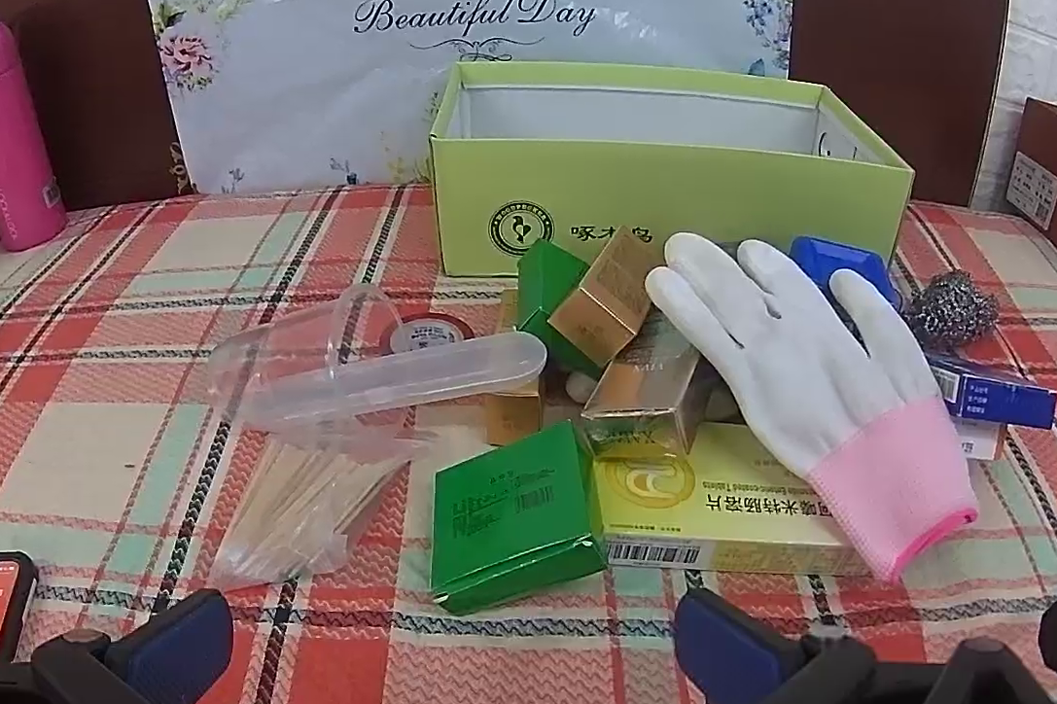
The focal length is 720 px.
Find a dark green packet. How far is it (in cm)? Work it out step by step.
Pixel: (519, 514)
Opposite edges: (431, 546), (595, 491)
Span in the image = sqrt((595 - 431)**2 + (546 - 491)**2) = 173 px
True span ~ 6.3 cm
Depth = focal length * true span / span in the image = 720 * 6.3 / 173 = 26.2 cm
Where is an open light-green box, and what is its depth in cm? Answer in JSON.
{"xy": [666, 191], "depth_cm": 36.5}
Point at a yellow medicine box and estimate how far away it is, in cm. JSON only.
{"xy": [742, 514], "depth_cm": 25.6}
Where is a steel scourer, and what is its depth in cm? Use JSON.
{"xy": [953, 311], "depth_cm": 34.0}
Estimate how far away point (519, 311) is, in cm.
32.5
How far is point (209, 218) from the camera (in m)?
0.51
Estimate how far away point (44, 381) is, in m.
0.37
